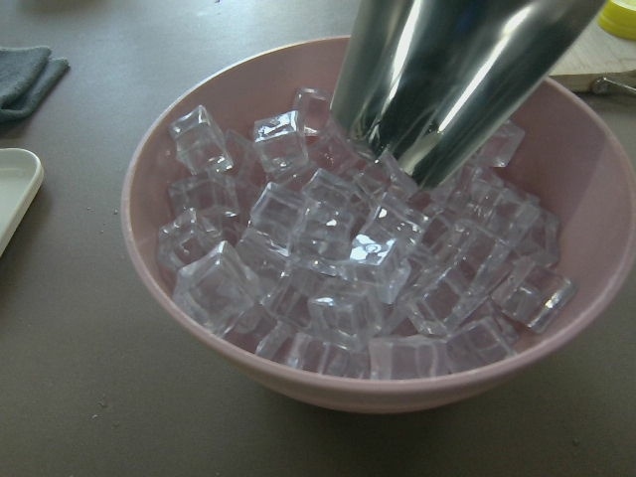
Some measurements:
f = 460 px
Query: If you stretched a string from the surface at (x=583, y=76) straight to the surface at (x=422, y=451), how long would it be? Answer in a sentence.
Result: The vector from the surface at (x=583, y=76) to the surface at (x=422, y=451) has a length of 31.2 cm.
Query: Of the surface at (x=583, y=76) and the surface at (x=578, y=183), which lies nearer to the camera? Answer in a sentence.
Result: Between the surface at (x=583, y=76) and the surface at (x=578, y=183), the lens is nearest to the surface at (x=578, y=183).
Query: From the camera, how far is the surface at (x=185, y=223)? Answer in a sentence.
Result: The surface at (x=185, y=223) lies at roughly 20.2 cm from the camera.
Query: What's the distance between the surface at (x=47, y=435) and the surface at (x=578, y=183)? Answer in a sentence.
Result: From the surface at (x=47, y=435) to the surface at (x=578, y=183) it is 27.2 cm.
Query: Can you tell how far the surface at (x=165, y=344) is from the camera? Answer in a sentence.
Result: From the look of it, the surface at (x=165, y=344) is 24.9 cm from the camera.
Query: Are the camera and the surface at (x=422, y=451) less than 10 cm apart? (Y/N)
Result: N.
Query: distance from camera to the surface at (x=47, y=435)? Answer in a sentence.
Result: Seen from the camera, the surface at (x=47, y=435) lies at a depth of 22.1 cm.
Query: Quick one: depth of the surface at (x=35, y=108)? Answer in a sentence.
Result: From where the picture was taken, the surface at (x=35, y=108) is about 40.0 cm away.
